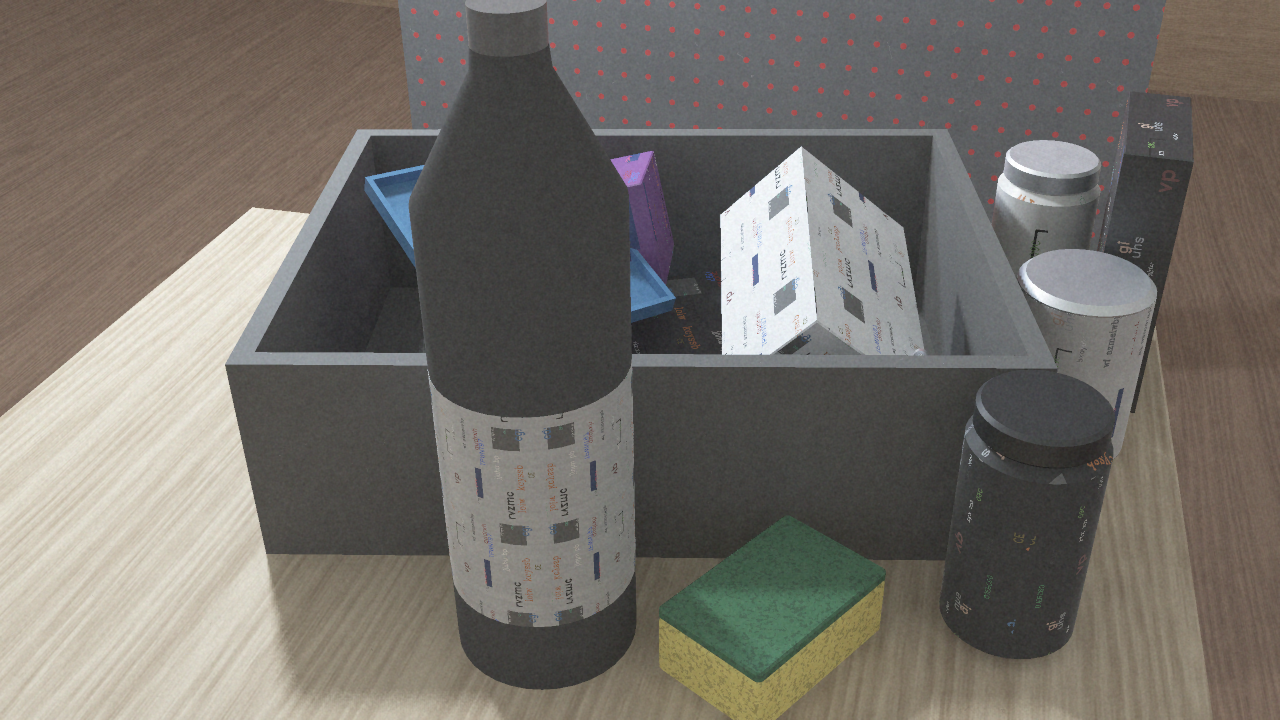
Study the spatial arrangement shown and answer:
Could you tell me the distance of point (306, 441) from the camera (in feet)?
2.110

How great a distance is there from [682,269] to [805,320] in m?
0.281

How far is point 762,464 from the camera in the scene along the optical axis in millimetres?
643

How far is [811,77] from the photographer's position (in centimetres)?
122.1

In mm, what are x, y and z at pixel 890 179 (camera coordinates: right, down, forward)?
(170, -123, 870)

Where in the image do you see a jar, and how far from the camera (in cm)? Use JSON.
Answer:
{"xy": [1026, 512], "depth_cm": 55.9}

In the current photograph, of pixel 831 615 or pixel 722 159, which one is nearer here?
pixel 831 615

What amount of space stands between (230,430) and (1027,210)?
1.696 feet

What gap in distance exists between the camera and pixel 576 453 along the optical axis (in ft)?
1.748

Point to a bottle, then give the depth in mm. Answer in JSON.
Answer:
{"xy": [529, 361], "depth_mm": 503}

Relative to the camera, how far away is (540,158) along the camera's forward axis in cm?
47.5

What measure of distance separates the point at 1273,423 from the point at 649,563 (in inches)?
68.06

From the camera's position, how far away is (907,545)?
66.8 cm

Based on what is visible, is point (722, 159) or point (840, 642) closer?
point (840, 642)

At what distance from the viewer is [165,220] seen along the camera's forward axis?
9.042 feet

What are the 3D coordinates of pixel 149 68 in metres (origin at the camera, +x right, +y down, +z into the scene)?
(-1.375, -0.817, 3.585)

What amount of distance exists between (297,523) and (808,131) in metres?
0.423

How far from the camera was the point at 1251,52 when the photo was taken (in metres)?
3.221

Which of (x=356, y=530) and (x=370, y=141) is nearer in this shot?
(x=356, y=530)
